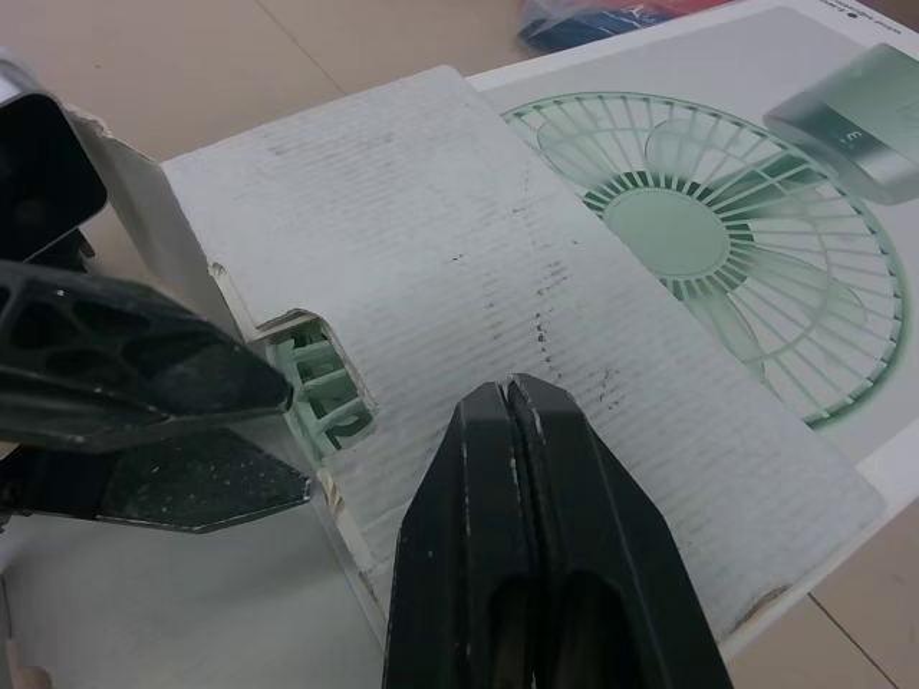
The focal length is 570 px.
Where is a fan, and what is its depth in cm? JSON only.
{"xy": [783, 264], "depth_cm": 13.2}
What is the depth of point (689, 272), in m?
0.13
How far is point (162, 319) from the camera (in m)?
0.09
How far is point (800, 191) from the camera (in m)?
0.15
